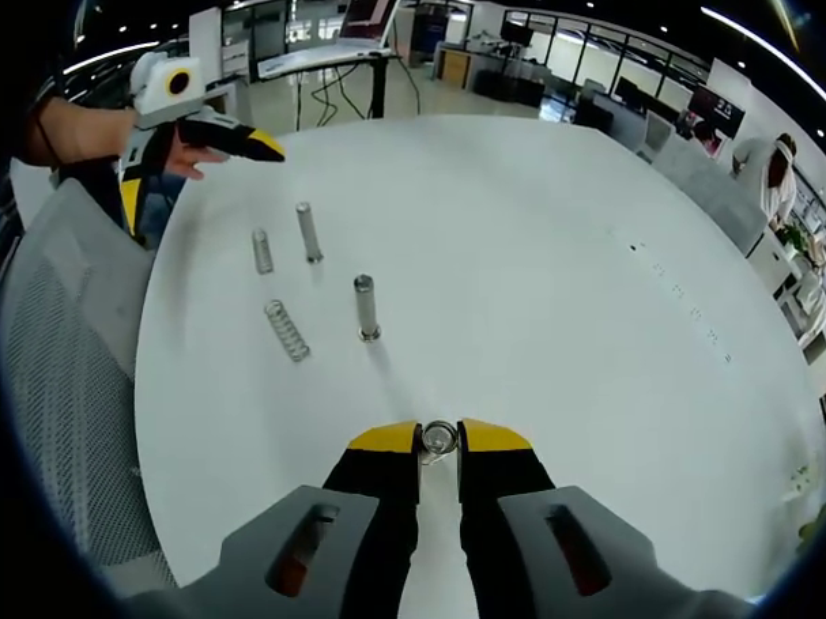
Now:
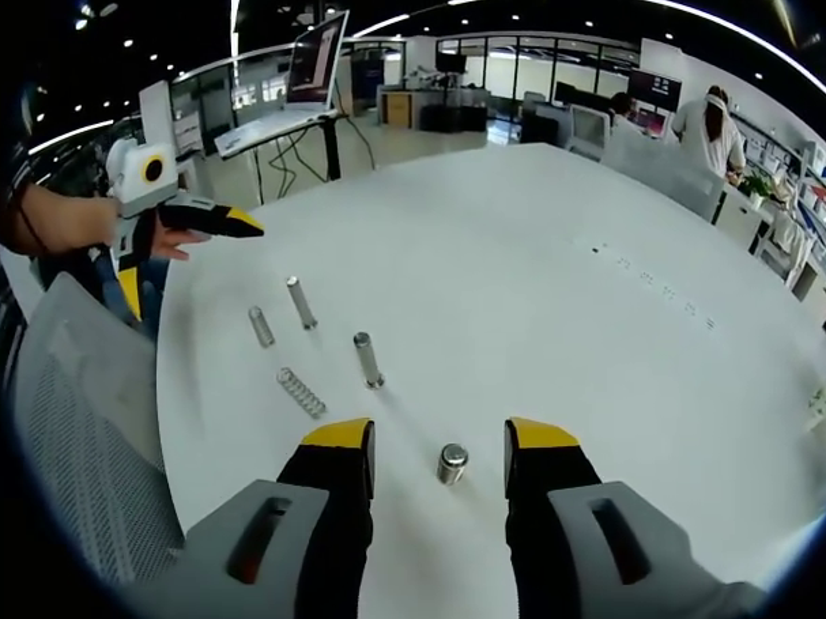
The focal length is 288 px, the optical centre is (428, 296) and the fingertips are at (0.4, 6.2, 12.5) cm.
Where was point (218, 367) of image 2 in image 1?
[208, 289]
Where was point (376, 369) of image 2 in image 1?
[373, 319]
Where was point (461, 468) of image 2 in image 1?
[443, 455]
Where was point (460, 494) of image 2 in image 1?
[433, 478]
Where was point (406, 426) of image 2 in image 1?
[392, 389]
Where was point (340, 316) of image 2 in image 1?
[349, 253]
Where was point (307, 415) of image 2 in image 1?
[287, 356]
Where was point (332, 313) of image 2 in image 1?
[340, 249]
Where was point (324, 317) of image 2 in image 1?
[330, 252]
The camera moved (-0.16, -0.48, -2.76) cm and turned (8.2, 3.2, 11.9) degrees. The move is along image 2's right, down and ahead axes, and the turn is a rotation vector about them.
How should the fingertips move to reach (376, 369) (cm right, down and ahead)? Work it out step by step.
Match in image 1: (373, 319)
Lens distortion: too large to triangulate
Depth: about 21.3 cm
Right of the camera: about -4.0 cm
Down from the camera: about 5.6 cm
Offset = (right, down, depth) - fingertips = (-4.0, 5.6, 21.3) - (0.4, 6.2, 12.5) = (-4.4, -0.6, 8.8) cm
If I closed now, would that point be between the fingertips? no
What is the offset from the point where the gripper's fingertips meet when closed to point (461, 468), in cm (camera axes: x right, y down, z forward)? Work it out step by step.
Match in image 1: (443, 455)
Lens distortion: too large to triangulate
Depth: about 15.1 cm
Right of the camera: about 2.0 cm
Down from the camera: about 10.4 cm
Offset = (right, down, depth) - fingertips = (2.0, 10.4, 15.1) - (0.4, 6.2, 12.5) = (1.6, 4.2, 2.6) cm
If I closed now, would that point be between the fingertips? no
